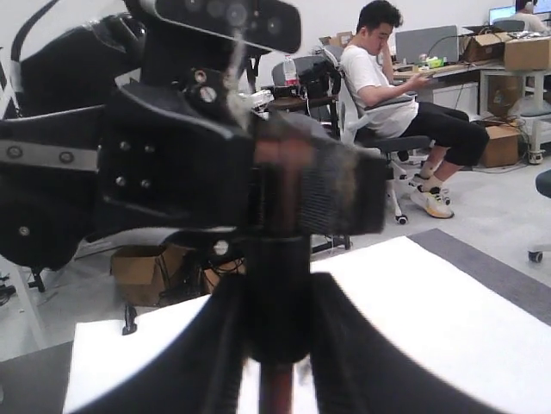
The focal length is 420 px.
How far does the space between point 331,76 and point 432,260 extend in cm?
156.8

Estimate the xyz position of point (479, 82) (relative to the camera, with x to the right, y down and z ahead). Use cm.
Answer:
(167.4, -87.5, 349.8)

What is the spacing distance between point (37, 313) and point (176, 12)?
2095 millimetres

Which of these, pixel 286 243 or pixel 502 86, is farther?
pixel 502 86

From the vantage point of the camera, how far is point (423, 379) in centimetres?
6.9

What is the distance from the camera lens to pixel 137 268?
2.133 meters

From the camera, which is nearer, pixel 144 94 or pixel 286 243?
pixel 286 243

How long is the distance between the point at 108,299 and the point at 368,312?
2.012m

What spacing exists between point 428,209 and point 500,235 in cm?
48.0

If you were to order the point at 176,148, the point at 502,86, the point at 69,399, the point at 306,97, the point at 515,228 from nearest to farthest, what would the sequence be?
1. the point at 176,148
2. the point at 69,399
3. the point at 306,97
4. the point at 515,228
5. the point at 502,86

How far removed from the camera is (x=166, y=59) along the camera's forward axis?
0.173m

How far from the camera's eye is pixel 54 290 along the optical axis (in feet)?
8.247

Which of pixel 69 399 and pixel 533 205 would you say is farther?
pixel 533 205

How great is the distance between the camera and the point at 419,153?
2993 mm

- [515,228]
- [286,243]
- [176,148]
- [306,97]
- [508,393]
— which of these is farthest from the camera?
[515,228]

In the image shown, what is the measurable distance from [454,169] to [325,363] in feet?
9.221

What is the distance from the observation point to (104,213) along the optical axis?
0.148 metres

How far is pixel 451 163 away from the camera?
2.654 meters

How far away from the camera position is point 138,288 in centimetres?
216.2

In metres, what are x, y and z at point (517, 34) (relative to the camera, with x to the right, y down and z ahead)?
(1.887, -1.204, 3.311)

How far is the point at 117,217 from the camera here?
0.145m

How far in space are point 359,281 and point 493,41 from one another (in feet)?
11.036

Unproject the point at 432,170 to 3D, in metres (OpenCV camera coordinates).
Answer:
(1.028, -0.120, 2.774)
